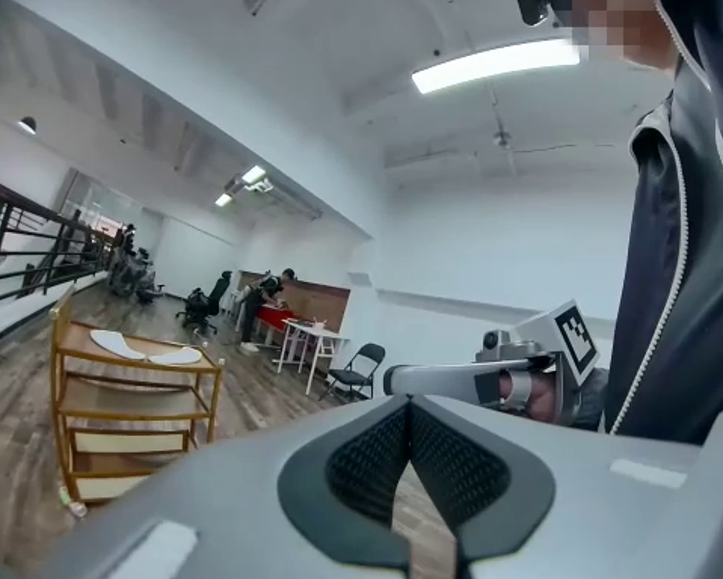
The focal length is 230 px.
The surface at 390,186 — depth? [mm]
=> 3086
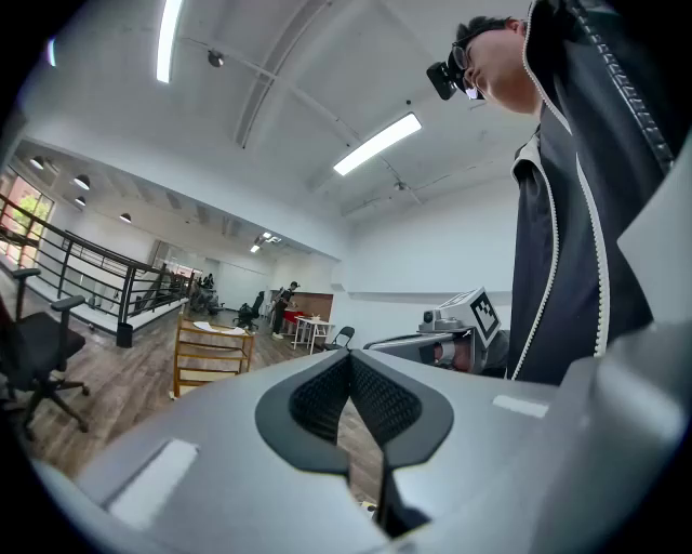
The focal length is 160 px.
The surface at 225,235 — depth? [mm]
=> 5735
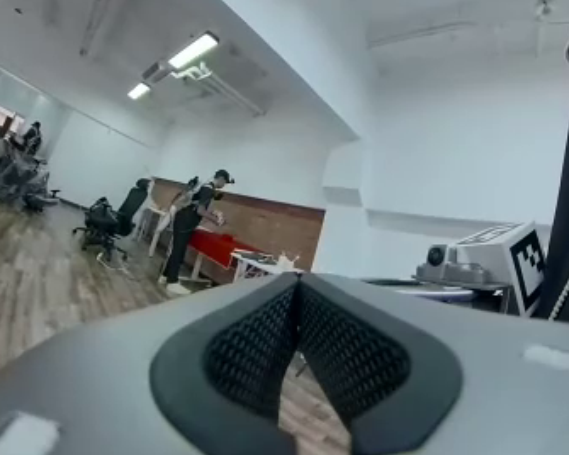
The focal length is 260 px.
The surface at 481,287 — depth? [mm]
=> 175
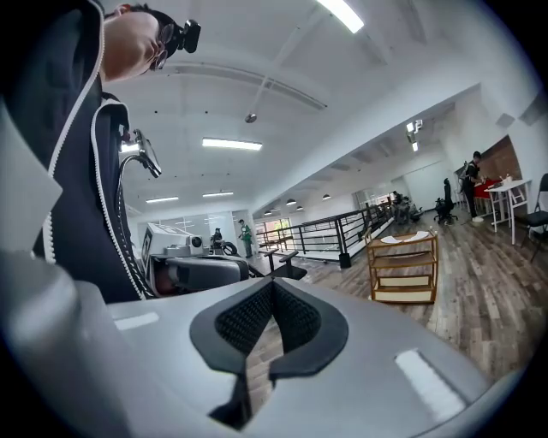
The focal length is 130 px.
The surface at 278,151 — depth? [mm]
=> 4081
